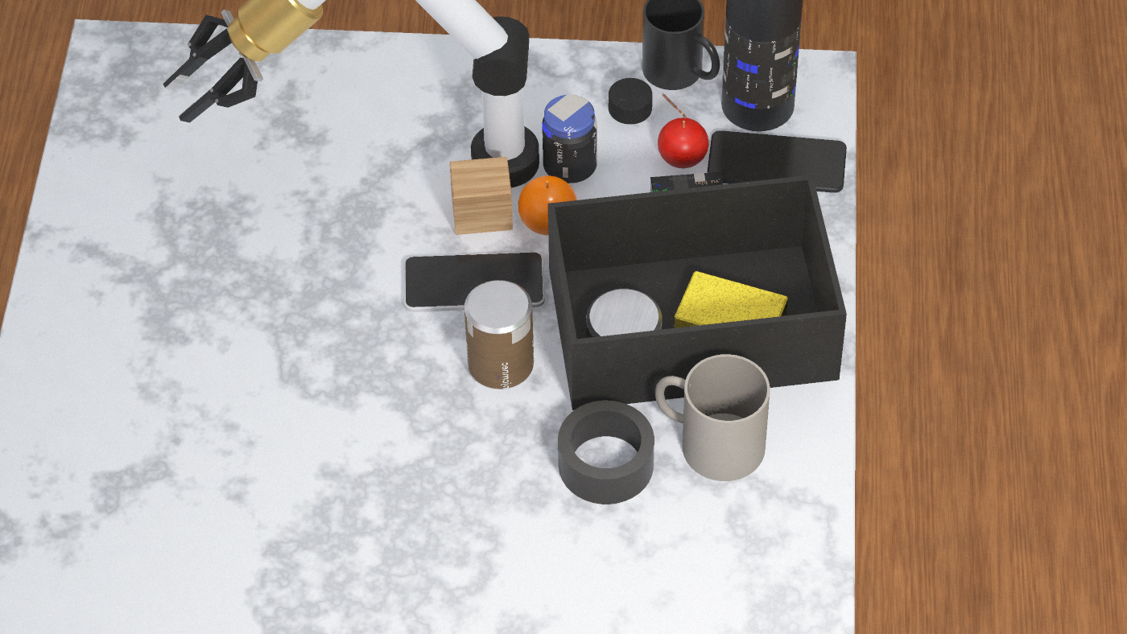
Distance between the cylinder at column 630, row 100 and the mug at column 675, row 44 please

0.09 metres.

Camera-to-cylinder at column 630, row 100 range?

3.34 metres.

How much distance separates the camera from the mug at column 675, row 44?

3.33 metres.

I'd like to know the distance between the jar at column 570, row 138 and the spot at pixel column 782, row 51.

0.27 metres.

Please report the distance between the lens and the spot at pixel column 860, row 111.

4.20 metres.

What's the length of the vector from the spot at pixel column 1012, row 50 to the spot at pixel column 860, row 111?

0.27 metres.

